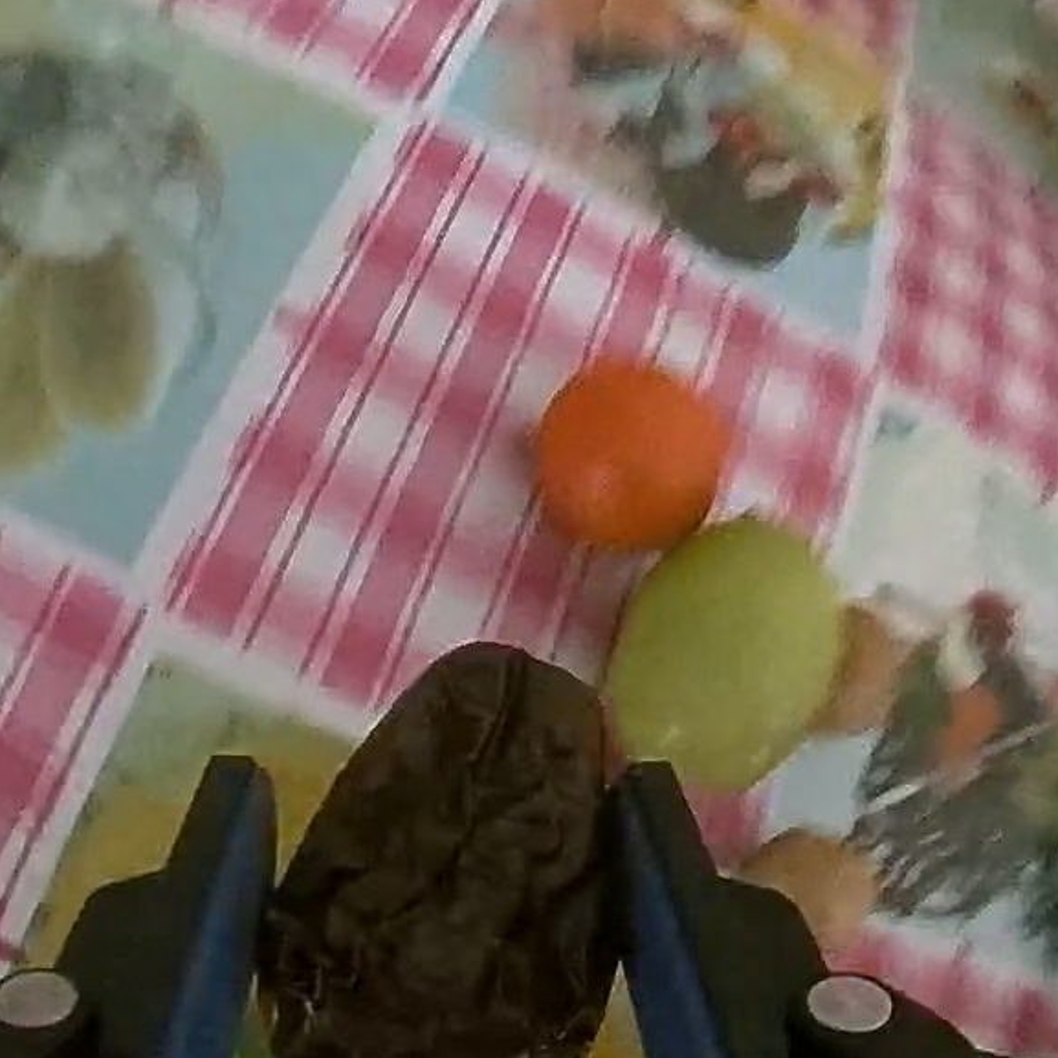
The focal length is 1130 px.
If the dark wrinkled avocado were picked up and set down at the green fruit at column 728, row 644, it would have traveled across the image to the right.
In the image, the dark wrinkled avocado is, relative to the orange at column 626, row 453, on the left.
Toward the green fruit at column 728, row 644, the dark wrinkled avocado must move in the image in this vertical direction: up.
